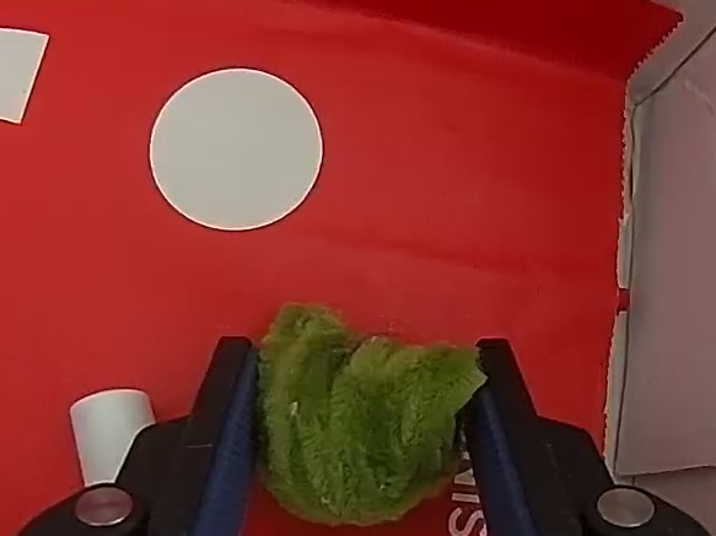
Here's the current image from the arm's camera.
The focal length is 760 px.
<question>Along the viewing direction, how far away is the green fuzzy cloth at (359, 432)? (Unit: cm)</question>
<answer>The green fuzzy cloth at (359, 432) sits 9.8 cm from the camera.</answer>
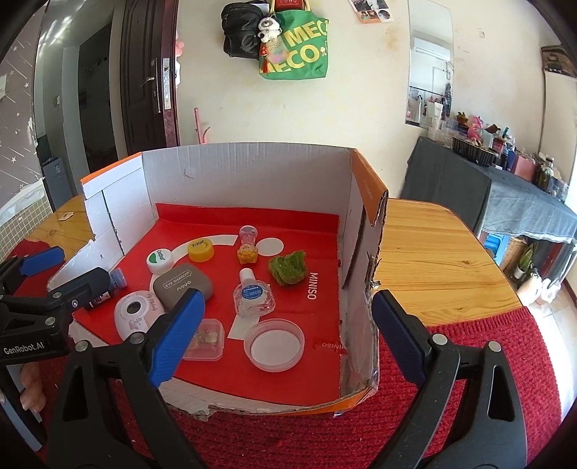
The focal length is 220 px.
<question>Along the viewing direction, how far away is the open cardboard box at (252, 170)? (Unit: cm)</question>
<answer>The open cardboard box at (252, 170) sits 24.4 cm from the camera.</answer>
